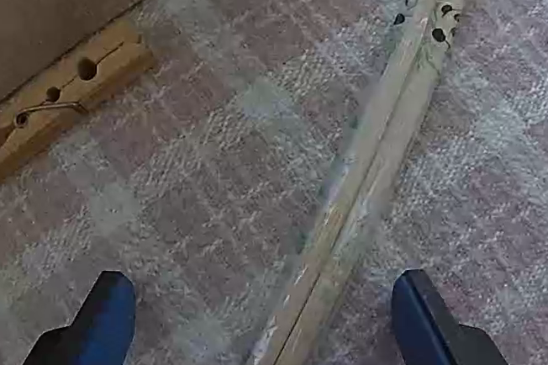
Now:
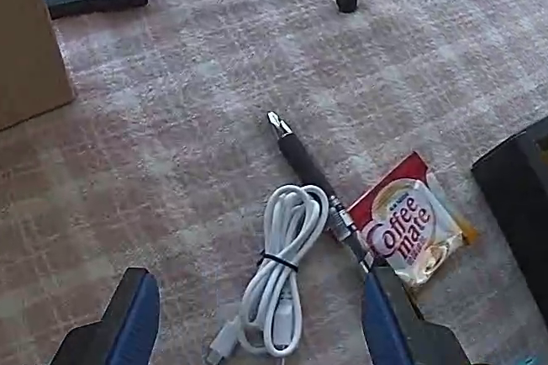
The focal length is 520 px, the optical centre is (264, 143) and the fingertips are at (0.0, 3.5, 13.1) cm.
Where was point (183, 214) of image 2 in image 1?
out of view
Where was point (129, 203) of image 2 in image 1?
[510, 11]
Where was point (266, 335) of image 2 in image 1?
out of view
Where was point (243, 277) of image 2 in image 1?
out of view
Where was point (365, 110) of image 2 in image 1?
out of view
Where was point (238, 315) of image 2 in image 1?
out of view
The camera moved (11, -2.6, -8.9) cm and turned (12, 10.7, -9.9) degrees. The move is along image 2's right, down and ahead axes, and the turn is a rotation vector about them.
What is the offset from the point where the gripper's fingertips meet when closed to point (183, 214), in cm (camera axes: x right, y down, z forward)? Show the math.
In image 1: out of view, so can't triangulate
Depth: about 24.0 cm
Right of the camera = (x - centre x) * depth / focal length = (183 - 264) * 24.0 / 520 = -3.7 cm
Down from the camera = (y - centre y) * depth / focal length = (214 - 143) * 24.0 / 520 = 3.3 cm
From the fingertips = (right, down, depth) - fingertips = (-3.7, 3.3, 24.0) - (0.0, 3.5, 13.1) = (-3.7, -0.2, 10.9) cm
Between the fingers? no
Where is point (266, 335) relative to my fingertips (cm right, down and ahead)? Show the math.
In image 1: out of view, so can't triangulate
Depth: about 21.5 cm
Right of the camera: about 0.1 cm
Down from the camera: about 8.3 cm
From the fingertips = (right, down, depth) - fingertips = (0.1, 8.3, 21.5) - (0.0, 3.5, 13.1) = (0.1, 4.8, 8.4) cm
Between the fingers? no
